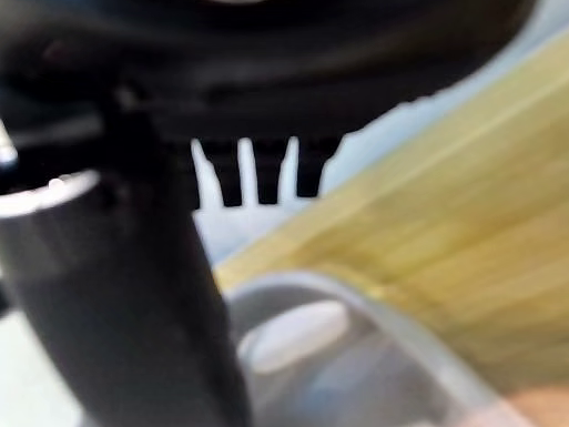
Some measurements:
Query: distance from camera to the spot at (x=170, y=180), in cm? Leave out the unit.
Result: 6.5
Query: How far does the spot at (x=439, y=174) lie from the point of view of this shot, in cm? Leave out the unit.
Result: 22.1
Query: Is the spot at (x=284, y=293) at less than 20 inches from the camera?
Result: Yes.
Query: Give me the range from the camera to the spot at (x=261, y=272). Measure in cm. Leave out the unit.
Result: 30.5
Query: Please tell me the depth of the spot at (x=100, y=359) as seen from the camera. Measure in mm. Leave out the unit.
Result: 67
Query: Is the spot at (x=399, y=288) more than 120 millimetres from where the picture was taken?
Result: Yes.
